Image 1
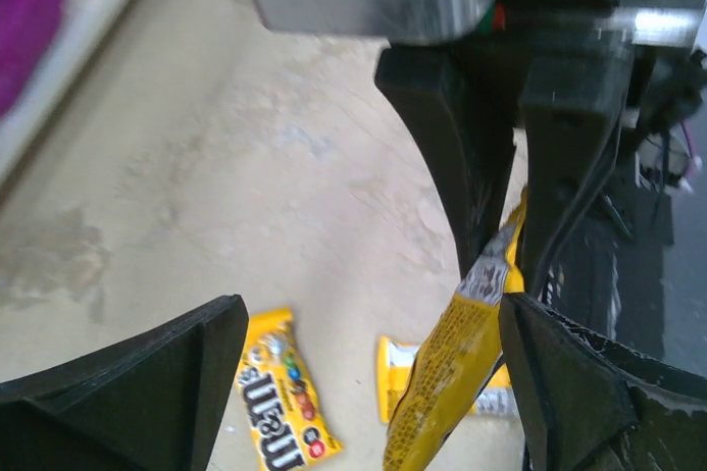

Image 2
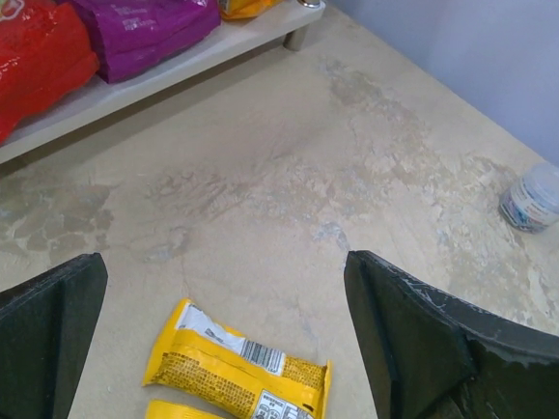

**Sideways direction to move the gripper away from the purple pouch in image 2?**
Right.

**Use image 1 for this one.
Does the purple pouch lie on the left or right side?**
Left.

